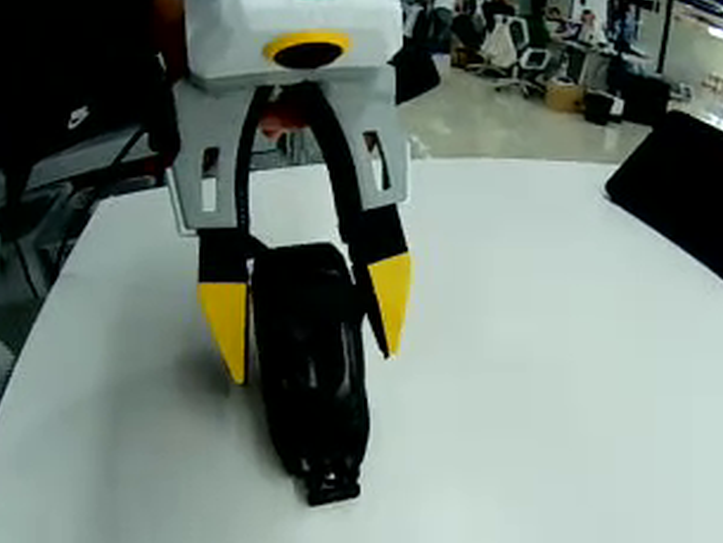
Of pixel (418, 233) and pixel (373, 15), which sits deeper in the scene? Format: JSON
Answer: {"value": "pixel (418, 233)"}
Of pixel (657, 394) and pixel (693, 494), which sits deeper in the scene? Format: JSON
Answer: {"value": "pixel (657, 394)"}
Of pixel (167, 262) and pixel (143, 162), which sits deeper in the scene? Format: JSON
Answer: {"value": "pixel (143, 162)"}
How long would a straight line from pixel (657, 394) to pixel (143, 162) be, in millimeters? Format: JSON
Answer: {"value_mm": 925}
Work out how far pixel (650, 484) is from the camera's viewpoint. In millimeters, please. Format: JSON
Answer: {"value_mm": 206}
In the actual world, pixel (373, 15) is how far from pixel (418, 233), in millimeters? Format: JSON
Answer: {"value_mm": 284}
